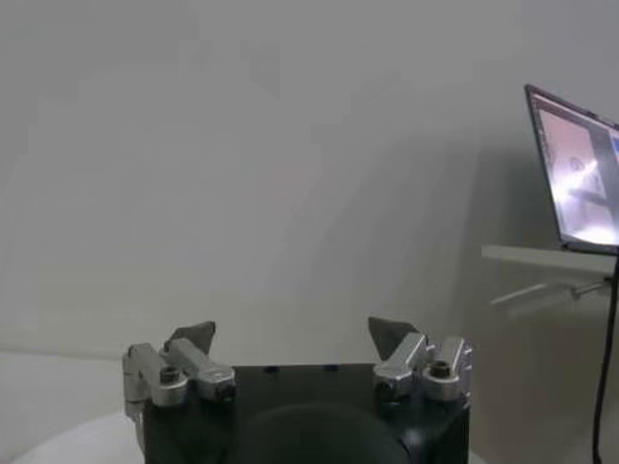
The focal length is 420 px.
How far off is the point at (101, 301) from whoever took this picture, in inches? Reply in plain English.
Measured from the camera, the point at (101, 301) is 18.8 in away.
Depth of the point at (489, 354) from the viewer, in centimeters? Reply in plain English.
The point at (489, 354) appears at a camera distance of 69.9 cm.
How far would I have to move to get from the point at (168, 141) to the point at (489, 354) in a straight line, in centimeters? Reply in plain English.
The Euclidean distance from the point at (168, 141) to the point at (489, 354) measures 59.9 cm.
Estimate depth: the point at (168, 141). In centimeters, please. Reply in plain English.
Seen from the camera, the point at (168, 141) lies at a depth of 50.9 cm.
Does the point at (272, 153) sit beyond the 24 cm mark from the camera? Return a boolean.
true
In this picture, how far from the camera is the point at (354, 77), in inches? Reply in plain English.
In this image, the depth of the point at (354, 77) is roughly 23.7 in.
